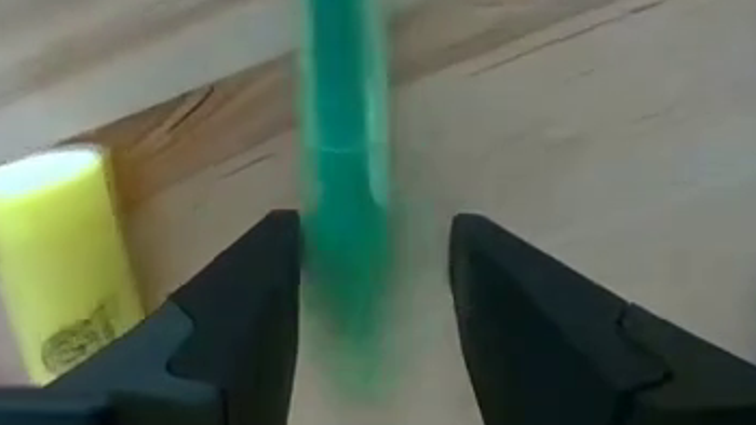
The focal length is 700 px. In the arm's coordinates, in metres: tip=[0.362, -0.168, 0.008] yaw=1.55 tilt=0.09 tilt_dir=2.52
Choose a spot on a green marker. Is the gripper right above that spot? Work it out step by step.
Green marker: pixel (335, 102)
Where the gripper would land: (385, 243)
Gap right in the picture: about -0.008 m
Gap up in the picture: about 0.024 m
Picture right, in the arm's axes = (cos(yaw), sin(yaw)) = (cos(1.55), sin(1.55)) = (0.021, 1.000)
Picture up, in the arm's axes = (-sin(yaw), cos(yaw)) = (-1.000, 0.021)
Move = gap right * picture right + gap up * picture up = -0.008 * (0.021, 1.000) + 0.024 * (-1.000, 0.021) = (-0.024, -0.007) m
New position = tip + move = (0.362, -0.168) + (-0.024, -0.007) = (0.338, -0.175) m
Length of the move = sqrt((-0.024)^2 + (-0.007)^2) = 0.025 m
Lined up (within 0.02 m)? 0.025 >= 0.02, so no
